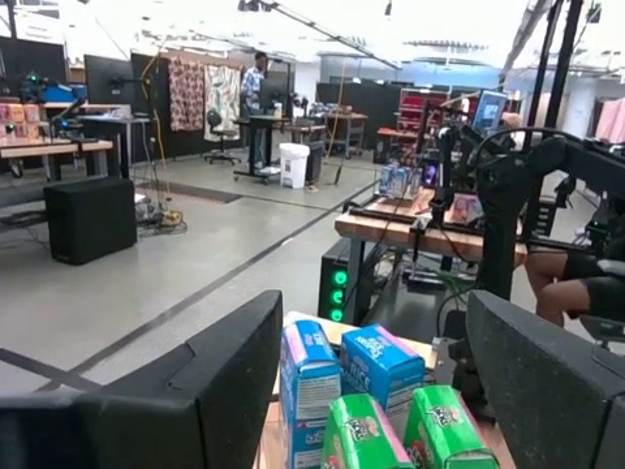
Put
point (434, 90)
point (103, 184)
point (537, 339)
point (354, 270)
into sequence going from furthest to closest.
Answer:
point (434, 90) > point (103, 184) > point (354, 270) > point (537, 339)

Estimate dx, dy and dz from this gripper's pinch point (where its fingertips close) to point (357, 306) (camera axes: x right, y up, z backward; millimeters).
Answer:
(224, -362, -2112)

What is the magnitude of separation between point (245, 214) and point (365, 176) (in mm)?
2128

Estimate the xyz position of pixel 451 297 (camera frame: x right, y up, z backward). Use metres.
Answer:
(0.805, -0.365, -2.385)

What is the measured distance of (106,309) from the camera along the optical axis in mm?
2517

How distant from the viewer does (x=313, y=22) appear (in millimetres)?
5053

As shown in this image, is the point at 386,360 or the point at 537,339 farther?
the point at 386,360

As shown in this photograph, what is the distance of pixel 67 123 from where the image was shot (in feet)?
10.948

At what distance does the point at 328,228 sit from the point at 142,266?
67.93 inches

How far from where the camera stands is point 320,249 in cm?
360.6

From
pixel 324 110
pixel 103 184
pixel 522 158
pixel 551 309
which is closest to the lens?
pixel 522 158

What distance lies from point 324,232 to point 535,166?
3462 mm

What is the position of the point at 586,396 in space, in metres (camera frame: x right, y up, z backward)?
(0.041, -0.024, -0.060)

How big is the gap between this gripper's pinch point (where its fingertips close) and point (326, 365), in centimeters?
24.1

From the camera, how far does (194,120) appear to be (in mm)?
5336

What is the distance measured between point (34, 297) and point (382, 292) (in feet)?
6.813

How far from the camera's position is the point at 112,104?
376.0 centimetres

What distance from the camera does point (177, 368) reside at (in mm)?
66

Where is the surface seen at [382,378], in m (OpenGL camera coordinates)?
(0.058, -0.118, -0.342)

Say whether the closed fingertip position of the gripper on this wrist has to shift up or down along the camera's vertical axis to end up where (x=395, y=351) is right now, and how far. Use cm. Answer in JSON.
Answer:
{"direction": "down", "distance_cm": 8.0}

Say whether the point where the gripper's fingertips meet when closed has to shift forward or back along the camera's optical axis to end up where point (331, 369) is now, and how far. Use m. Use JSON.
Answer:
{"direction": "forward", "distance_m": 0.226}

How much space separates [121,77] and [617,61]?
491.7 cm

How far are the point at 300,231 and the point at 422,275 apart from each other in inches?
63.99

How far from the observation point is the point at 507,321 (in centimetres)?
8.3

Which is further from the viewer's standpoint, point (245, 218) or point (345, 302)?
point (245, 218)

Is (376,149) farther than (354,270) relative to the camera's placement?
Yes

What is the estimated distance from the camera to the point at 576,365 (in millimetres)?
64
